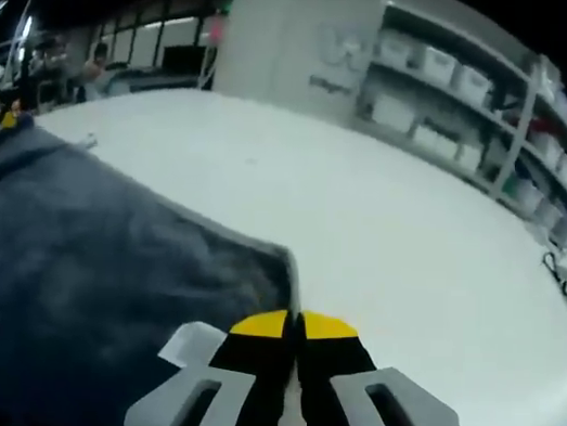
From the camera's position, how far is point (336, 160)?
387 millimetres

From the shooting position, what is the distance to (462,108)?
65.39 inches

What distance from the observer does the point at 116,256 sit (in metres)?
0.121

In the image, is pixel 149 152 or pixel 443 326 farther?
pixel 149 152

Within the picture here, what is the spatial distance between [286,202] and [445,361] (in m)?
0.201

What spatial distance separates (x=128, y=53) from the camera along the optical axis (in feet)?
9.925

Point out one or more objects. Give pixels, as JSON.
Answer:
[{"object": "towel", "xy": [77, 273]}]

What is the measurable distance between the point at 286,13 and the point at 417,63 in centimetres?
151.8

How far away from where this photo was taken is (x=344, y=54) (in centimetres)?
190.9

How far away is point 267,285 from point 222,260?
3.3 centimetres

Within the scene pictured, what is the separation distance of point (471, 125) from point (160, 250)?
2.743 metres

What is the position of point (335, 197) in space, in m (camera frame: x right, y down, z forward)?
(0.061, -0.018, 0.263)

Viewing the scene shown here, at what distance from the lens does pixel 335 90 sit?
6.963 ft

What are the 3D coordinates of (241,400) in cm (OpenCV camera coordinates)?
(-1.3, 5.9, 5.3)

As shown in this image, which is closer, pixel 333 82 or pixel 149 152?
pixel 149 152

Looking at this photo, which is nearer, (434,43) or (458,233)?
(458,233)

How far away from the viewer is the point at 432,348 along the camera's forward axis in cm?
11.2

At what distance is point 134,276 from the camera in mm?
114
